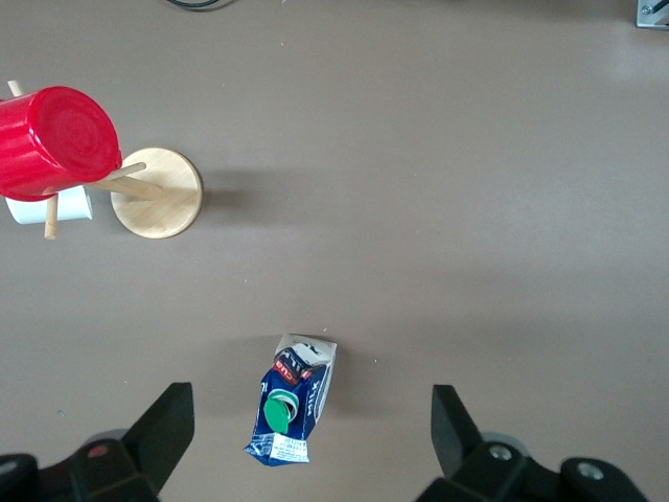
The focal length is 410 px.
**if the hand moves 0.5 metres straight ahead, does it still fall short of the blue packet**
no

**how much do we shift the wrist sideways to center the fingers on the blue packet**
left 0.031 metres

